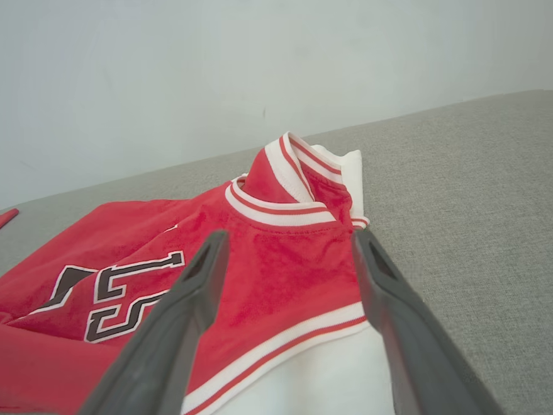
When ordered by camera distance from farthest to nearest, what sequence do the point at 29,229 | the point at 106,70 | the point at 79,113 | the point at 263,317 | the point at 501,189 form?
the point at 79,113 → the point at 106,70 → the point at 29,229 → the point at 501,189 → the point at 263,317

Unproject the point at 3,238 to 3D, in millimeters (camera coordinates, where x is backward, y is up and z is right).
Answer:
(-423, -42, -362)

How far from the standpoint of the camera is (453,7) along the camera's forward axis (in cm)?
43.2

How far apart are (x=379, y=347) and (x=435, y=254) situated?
3.03 inches

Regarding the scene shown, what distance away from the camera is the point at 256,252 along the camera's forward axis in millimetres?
212

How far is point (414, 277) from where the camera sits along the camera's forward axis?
19.1cm

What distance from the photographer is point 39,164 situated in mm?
687

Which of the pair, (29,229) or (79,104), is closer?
(29,229)

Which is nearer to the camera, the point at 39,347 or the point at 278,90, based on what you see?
the point at 39,347

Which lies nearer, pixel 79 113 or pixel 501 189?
pixel 501 189

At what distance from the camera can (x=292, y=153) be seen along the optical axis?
22.7 centimetres

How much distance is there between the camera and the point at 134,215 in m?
0.34

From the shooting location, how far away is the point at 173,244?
0.814 ft

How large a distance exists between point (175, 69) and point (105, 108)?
165 millimetres

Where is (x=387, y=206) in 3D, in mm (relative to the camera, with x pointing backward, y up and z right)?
(-247, 1, 92)

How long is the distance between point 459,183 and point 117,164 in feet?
2.11

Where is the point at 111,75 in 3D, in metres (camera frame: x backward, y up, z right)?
(-0.558, 0.234, -0.291)

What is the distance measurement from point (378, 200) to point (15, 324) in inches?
11.24

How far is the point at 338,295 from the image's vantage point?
0.19 m

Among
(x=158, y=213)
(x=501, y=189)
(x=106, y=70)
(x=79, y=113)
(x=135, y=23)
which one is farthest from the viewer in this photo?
(x=79, y=113)

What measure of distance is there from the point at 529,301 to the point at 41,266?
383mm

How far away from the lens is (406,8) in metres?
0.44

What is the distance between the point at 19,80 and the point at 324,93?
56.3cm
